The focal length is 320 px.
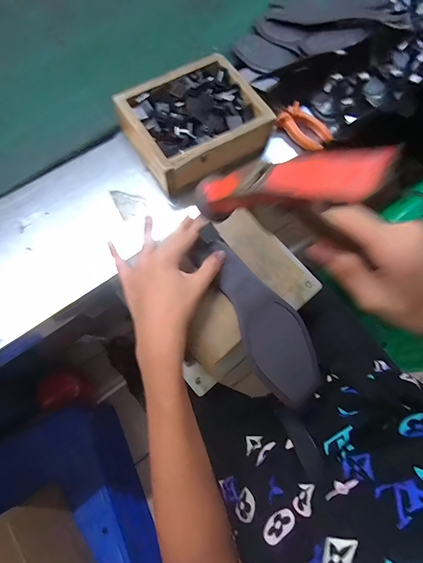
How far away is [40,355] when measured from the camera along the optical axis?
92.5 cm

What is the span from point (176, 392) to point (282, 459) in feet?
0.65

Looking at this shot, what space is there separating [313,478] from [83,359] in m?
0.85

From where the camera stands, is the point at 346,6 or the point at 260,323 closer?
the point at 260,323

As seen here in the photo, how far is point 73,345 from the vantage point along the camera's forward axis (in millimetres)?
1022

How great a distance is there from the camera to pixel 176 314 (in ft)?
1.07

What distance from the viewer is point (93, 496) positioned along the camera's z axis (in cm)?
76.5

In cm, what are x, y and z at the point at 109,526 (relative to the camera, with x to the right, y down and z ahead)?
(-23.8, 57.5, 74.7)

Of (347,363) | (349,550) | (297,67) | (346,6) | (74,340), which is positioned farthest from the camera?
(74,340)

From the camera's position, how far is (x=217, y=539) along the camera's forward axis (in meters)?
0.29

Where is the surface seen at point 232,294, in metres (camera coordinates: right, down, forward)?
(0.025, 0.016, 0.387)

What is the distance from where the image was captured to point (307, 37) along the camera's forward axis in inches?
21.42

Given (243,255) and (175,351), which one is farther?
(243,255)

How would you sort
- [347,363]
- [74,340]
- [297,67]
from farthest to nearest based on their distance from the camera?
[74,340]
[297,67]
[347,363]

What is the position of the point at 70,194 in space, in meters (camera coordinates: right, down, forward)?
(-0.204, -0.126, 0.463)

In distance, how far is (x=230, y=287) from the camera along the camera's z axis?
38.9 centimetres

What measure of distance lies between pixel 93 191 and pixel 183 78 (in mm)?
210

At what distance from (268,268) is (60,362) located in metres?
0.81

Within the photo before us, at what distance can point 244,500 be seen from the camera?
1.300ft

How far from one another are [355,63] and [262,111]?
0.664 feet

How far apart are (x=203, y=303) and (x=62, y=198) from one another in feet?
0.86

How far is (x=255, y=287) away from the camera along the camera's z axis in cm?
39.1

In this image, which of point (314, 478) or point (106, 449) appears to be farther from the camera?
point (106, 449)
